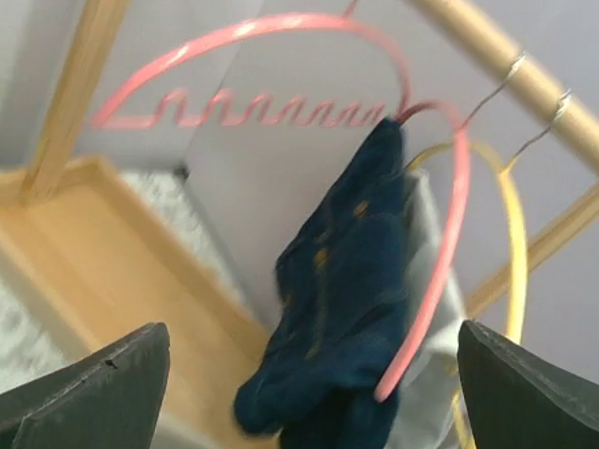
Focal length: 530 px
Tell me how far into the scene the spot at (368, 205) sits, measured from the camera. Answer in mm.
519 mm or so.
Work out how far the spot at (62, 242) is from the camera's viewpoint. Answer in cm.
Roughly 77.1 cm.
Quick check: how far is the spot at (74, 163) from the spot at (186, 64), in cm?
~24.3 cm
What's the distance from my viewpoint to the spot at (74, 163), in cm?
83.0 cm, roughly.
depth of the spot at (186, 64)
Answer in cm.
The spot at (186, 64) sits about 89.9 cm away.
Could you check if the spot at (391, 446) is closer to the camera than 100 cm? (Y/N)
Y
